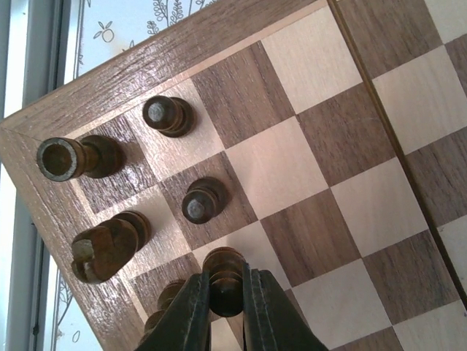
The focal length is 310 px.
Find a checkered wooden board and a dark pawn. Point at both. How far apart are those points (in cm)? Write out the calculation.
Checkered wooden board: at (360, 99), depth ≈ 11.6 cm
Dark pawn: at (168, 117), depth ≈ 9.7 cm
Gap across the image ≈ 6.8 cm
Depth gap = 11.6 - 9.7 = 1.9 cm
Straight-line distance = √(gap across the image² + depth gap²) = √(6.8² + 1.9²) = 7.1 cm
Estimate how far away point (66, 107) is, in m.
0.125
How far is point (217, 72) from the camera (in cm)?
11.9
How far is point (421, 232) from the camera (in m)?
0.119
